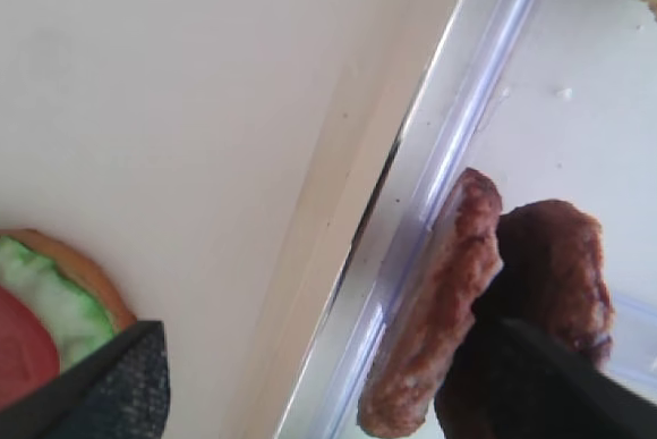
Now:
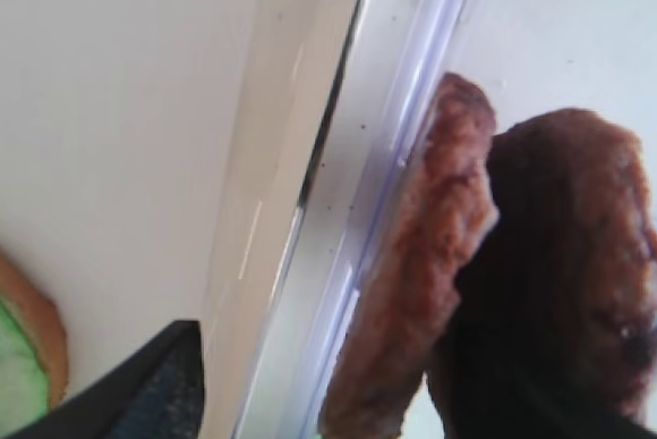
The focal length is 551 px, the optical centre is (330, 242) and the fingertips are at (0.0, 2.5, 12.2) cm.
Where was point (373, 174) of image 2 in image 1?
[403, 237]
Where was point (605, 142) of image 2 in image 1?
[575, 223]
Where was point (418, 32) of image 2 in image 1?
[446, 135]
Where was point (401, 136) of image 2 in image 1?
[429, 209]
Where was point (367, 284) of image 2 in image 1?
[409, 306]
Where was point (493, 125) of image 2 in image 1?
[500, 206]
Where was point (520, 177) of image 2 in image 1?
[517, 242]
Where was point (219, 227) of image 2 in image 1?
[279, 267]
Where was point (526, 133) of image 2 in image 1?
[522, 214]
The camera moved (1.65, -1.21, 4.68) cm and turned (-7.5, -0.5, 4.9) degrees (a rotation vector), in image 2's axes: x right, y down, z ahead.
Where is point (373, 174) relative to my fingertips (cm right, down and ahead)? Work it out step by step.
Same point in image 1: (403, 237)
Lens distortion: small
Without the rotation = (403, 237) rotated by (7.5, 0.5, -4.9) degrees = (405, 158)
Shift in x = 405 - 373 = 32 px
Pixels from centre = 405 - 330 = 75 px
Depth = (focal length * move right - pixels from centre * move ahead) / shift = (551 * 1.65 - 75 * 4.68) / 32 = (909.15 - 351) / 32 = 558.15 / 32 = 17.4 cm
Right of the camera = (x - centre x) * depth / focal length = (373 - 330) * 17.4 / 551 = 1.4 cm
Down from the camera = (y - centre y) * depth / focal length = (174 - 242) * 17.4 / 551 = -2.1 cm
Offset = (right, down, depth) - fingertips = (1.4, -2.1, 17.4) - (0.0, 2.5, 12.2) = (1.4, -4.6, 5.2) cm
Between the fingers? no
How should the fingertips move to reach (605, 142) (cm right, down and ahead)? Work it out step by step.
Same point in image 1: (575, 223)
Lens distortion: small
Without the rotation = (575, 223) rotated by (7.5, 0.5, -4.9) degrees = (579, 128)
Shift in x = 579 - 605 = -26 px
Pixels from centre = 579 - 330 = 249 px
Depth = (focal length * move right - pixels from centre * move ahead) / shift = (551 * 1.65 - 249 * 4.68) / (-26) = (909.15 - 1165.32) / (-26) = -256.17 / (-26) = 9.9 cm
Right of the camera = (x - centre x) * depth / focal length = (605 - 330) * 9.9 / 551 = 4.9 cm
Down from the camera = (y - centre y) * depth / focal length = (142 - 242) * 9.9 / 551 = -1.8 cm
Offset = (right, down, depth) - fingertips = (4.9, -1.8, 9.9) - (0.0, 2.5, 12.2) = (4.9, -4.3, -2.3) cm
Between the fingers? no
